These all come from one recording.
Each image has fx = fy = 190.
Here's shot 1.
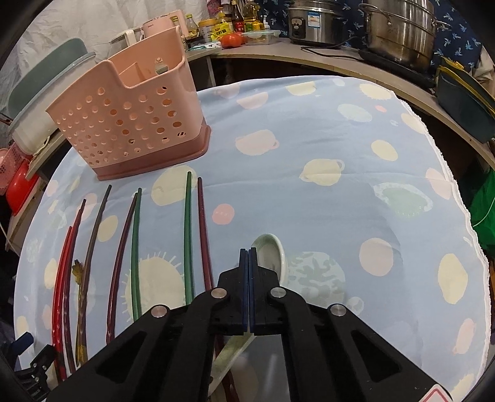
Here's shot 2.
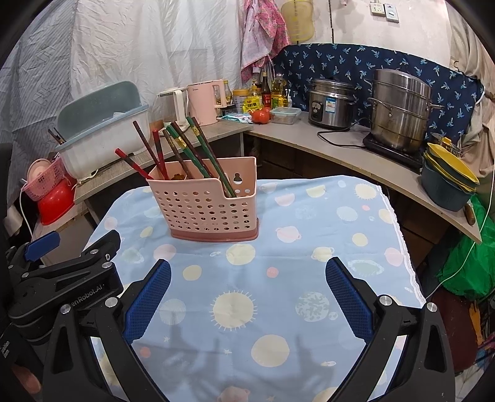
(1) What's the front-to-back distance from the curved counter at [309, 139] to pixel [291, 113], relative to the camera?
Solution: around 15 centimetres
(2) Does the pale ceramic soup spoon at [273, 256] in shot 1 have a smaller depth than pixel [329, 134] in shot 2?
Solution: yep
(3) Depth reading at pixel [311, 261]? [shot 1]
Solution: around 13 centimetres
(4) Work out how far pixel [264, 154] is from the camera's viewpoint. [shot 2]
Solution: around 102 centimetres
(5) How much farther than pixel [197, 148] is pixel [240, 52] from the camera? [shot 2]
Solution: around 24 centimetres
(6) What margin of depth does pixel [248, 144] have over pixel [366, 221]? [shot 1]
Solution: around 7 centimetres
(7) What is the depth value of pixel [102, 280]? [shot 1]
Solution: around 14 centimetres
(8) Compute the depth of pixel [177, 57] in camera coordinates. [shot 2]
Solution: around 75 centimetres
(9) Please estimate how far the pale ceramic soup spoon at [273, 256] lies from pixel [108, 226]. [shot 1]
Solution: around 18 centimetres
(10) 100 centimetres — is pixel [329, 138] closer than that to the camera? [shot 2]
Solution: yep
